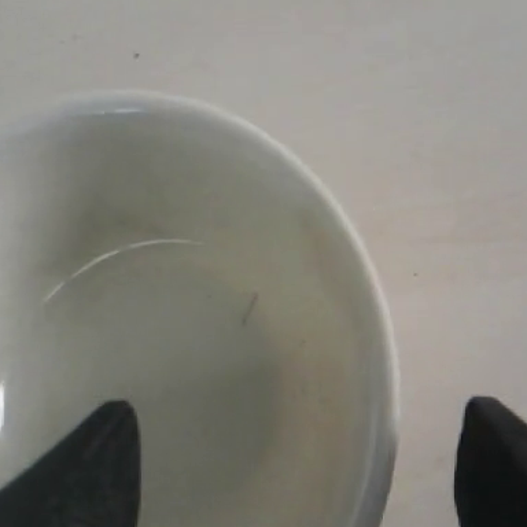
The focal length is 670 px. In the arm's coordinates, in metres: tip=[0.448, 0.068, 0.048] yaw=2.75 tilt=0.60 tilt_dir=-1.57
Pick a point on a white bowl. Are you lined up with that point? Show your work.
White bowl: at (132, 247)
Where the gripper would land if lowered straight down: (339, 436)
Offset right in the image ≈ -0.054 m
Offset up in the image ≈ 0.046 m
Image right, in the arm's axes = (cos(yaw), sin(yaw)) = (cos(2.75), sin(2.75)) = (-0.924, 0.382)
Image up, in the arm's axes = (-sin(yaw), cos(yaw)) = (-0.382, -0.924)
Move = offset right × image right + offset up × image up = -0.054 × (-0.924, 0.382) + 0.046 × (-0.382, -0.924) = (0.032, -0.063) m
Goal = tip + move = (0.448, 0.068) + (0.032, -0.063) = (0.480, 0.005) m
Distance to move = √(0.032² + (-0.063)²) = 0.071 m
Lined up (within 0.02 m)? 0.071 ≥ 0.02, so no
